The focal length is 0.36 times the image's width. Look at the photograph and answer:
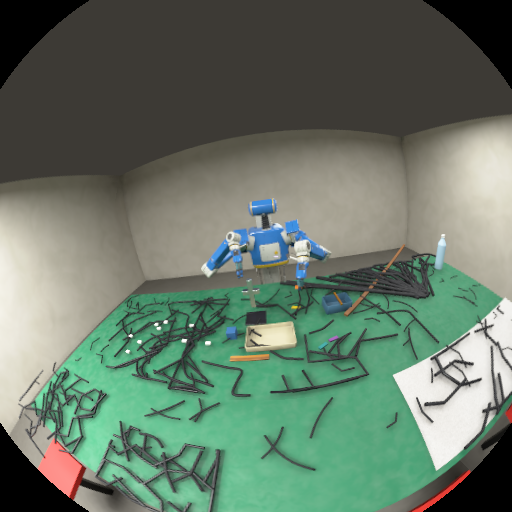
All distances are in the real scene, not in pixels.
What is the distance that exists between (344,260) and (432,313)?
9.239 feet

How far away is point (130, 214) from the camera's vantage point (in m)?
3.42

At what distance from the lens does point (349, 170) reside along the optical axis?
117.75 inches

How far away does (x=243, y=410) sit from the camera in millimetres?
497

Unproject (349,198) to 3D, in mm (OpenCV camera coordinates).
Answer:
(1835, -1129, 3174)

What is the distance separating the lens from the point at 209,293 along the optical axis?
4.609 ft

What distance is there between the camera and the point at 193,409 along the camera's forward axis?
1.642ft

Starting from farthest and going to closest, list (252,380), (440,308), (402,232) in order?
(402,232) > (440,308) > (252,380)

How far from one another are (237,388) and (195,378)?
20.0cm

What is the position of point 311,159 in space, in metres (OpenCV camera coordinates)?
(1.026, -1.784, 2.977)

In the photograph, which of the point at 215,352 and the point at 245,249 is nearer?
the point at 215,352

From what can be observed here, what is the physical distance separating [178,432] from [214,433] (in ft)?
0.45

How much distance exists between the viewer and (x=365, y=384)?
48.8 cm

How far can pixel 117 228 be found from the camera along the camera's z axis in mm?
3094

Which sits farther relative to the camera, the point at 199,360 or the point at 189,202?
the point at 189,202

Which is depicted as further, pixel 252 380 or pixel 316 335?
pixel 316 335

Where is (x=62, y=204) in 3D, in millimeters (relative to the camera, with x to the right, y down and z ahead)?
(-3074, -818, 1668)

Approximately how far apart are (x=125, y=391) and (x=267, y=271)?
1450mm

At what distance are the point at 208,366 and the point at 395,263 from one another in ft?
5.25

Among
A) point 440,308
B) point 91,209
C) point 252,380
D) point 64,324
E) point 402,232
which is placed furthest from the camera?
point 402,232

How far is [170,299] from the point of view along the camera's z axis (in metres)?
1.38

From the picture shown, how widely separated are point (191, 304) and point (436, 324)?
1.56m

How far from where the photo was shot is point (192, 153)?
118.13 inches
